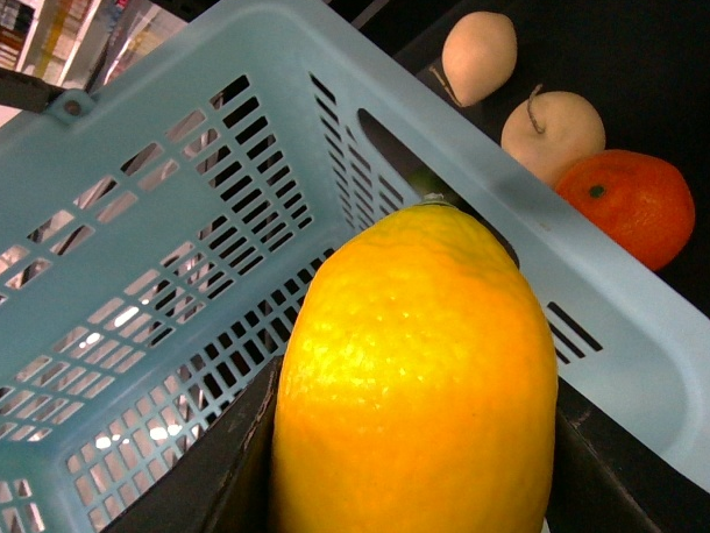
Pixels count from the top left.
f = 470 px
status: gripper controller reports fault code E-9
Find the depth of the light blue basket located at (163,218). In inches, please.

10.6 inches.

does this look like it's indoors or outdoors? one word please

indoors

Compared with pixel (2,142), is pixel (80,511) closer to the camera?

No.

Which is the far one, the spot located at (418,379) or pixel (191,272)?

Pixel (191,272).

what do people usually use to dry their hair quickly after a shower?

a hair dryer

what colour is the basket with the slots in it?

it's a light blue.

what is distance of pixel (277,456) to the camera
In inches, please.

3.0 inches.

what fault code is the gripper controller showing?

fault code E-9

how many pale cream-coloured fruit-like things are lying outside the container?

there are two of them.

